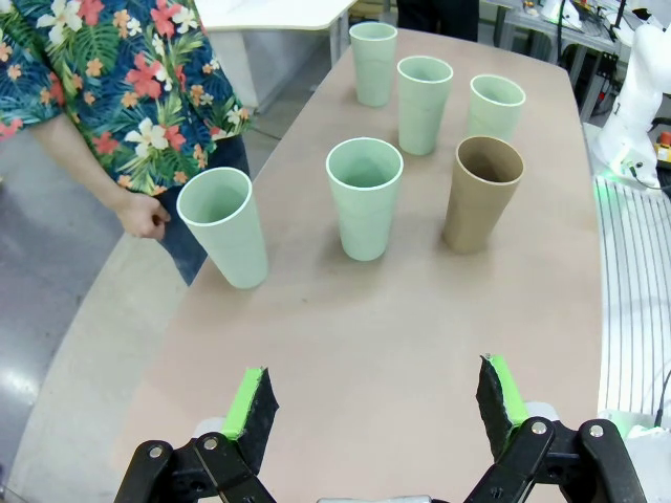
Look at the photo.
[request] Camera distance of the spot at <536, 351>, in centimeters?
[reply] 45.0 cm, roughly.
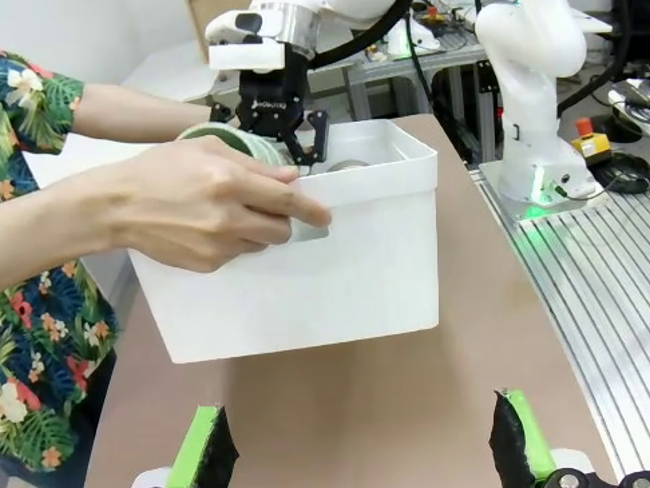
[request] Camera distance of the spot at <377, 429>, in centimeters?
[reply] 50.1 cm, roughly.
